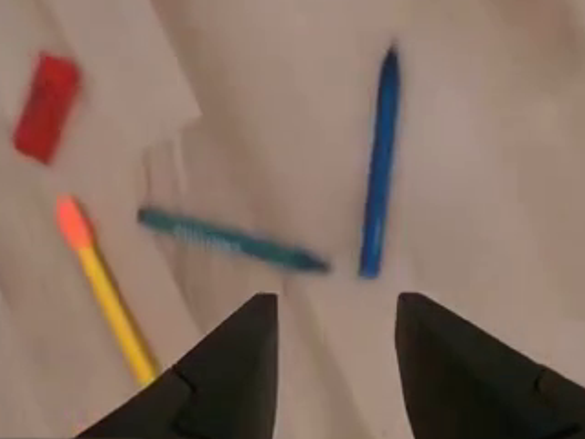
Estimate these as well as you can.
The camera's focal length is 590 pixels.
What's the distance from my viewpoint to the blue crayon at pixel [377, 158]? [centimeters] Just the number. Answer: 22.6
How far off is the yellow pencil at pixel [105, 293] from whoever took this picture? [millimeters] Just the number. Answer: 267
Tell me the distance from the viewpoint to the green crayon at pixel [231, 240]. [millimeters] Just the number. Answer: 248
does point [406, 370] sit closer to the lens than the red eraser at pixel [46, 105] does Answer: yep
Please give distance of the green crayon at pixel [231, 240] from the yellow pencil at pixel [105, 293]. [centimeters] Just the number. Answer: 6.7
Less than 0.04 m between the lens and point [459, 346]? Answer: nope
